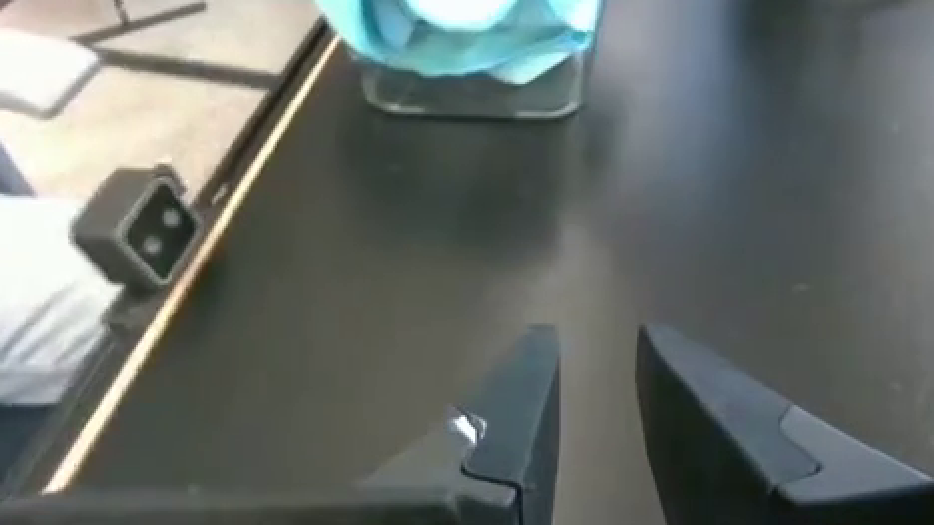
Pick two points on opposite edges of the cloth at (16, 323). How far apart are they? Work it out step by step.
Real size ~ 19.2 cm
Opposite edges: (16, 198), (16, 404)
Size in pixels = 404 - 198 = 206 px
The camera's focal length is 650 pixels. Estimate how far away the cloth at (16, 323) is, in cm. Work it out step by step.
Depth = focal length * real size / size in pixels = 650 * 19.2 / 206 = 60.6 cm
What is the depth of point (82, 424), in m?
0.29
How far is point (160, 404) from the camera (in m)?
0.30
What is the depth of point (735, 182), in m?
0.40
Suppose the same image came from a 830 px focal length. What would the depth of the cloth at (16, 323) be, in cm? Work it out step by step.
Depth = focal length * real size / size in pixels = 830 * 19.2 / 206 = 77.4 cm
